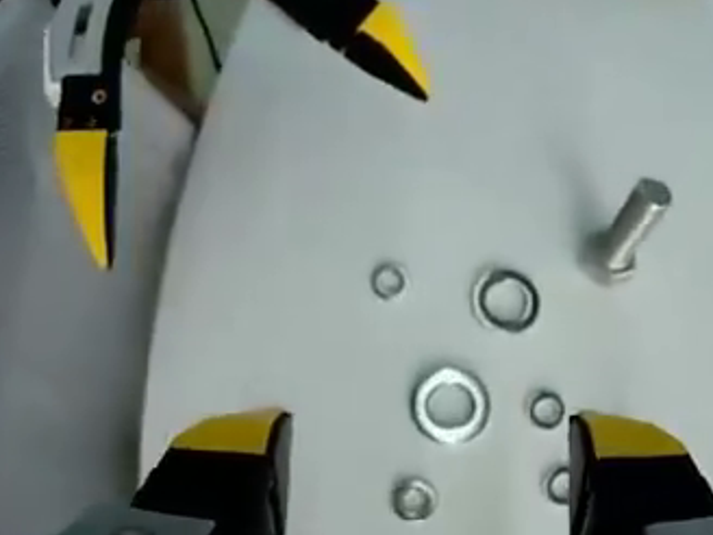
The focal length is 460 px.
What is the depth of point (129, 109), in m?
0.240
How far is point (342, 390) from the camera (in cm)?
20.3
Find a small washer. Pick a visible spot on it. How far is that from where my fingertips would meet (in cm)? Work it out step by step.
Where the fingertips would meet: at (421, 425), depth ≈ 12.5 cm
Small washer: at (514, 316), depth ≈ 22.4 cm
Forward = object depth - fingertip depth = 22.4 - 12.5 = 9.9 cm
Right of the fingertips ≈ 5.0 cm
Down from the fingertips ≈ -1.1 cm
Straight-line distance = √(forward² + right² + down²) = √(9.9² + 5.0² + (-1.1)²) = 11.1 cm
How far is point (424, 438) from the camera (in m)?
0.190
